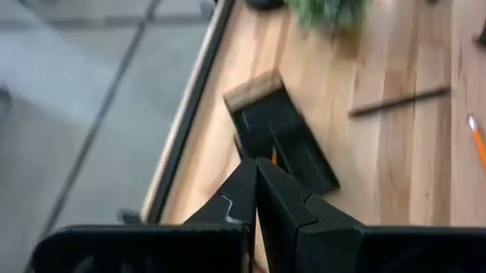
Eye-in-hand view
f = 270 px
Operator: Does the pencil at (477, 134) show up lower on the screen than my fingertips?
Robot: no
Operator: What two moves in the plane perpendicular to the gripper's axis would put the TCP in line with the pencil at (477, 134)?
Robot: right 310 millimetres; down 76 millimetres
